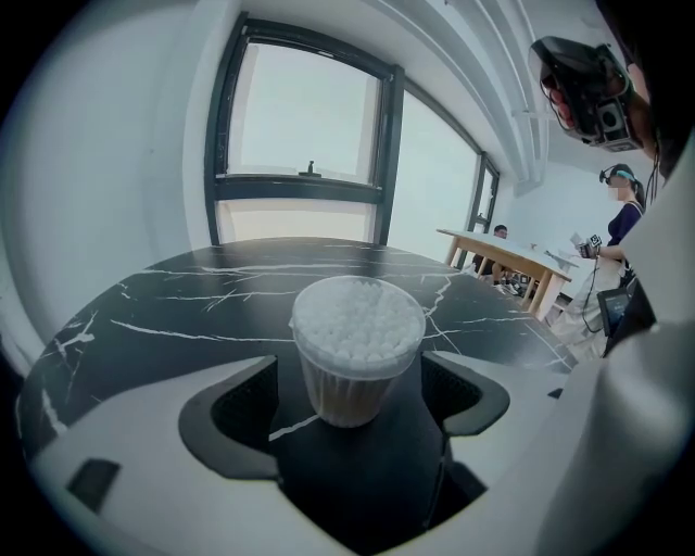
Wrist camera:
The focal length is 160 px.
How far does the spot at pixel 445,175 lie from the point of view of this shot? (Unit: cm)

123.3

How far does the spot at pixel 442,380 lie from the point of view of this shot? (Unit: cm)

8.3

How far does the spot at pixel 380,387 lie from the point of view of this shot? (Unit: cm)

7.7

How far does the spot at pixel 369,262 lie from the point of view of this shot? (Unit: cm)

34.0

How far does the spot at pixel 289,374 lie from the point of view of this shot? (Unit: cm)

10.9

